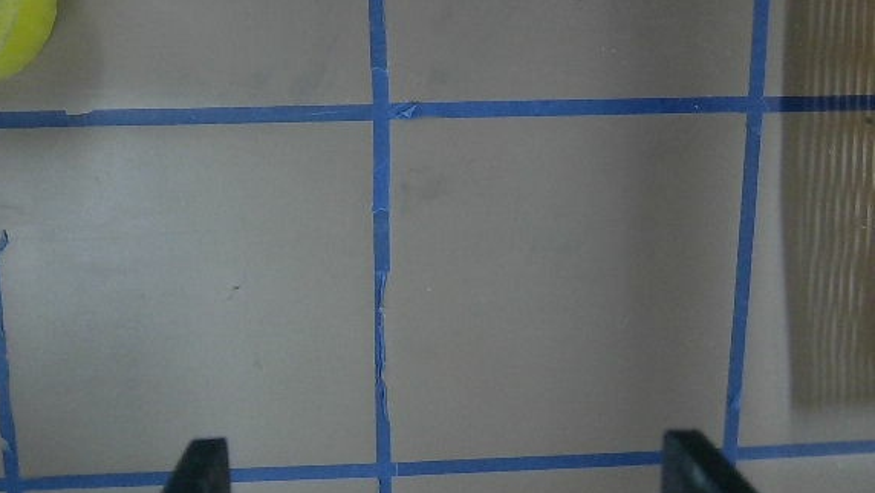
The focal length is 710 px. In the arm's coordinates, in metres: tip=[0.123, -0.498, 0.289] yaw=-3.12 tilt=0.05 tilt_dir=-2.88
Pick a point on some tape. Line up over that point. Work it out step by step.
Tape: at (13, 28)
Where the gripper would land: (387, 238)
Gap right in the picture ≈ -0.197 m
Gap up in the picture ≈ 0.127 m
Picture right, in the arm's axes = (cos(yaw), sin(yaw)) = (cos(-3.12), sin(-3.12)) = (-1.000, -0.022)
Picture up, in the arm's axes = (-sin(yaw), cos(yaw)) = (0.022, -1.000)
Move = gap right × picture right + gap up × picture up = -0.197 × (-1.000, -0.022) + 0.127 × (0.022, -1.000) = (0.200, -0.123) m
Target = tip + move = (0.123, -0.498) + (0.200, -0.123) = (0.323, -0.621) m
Distance to move = √(0.200² + (-0.123)²) = 0.235 m
Lined up to begin with (within 0.02 m)? 0.235 ≥ 0.02, so no
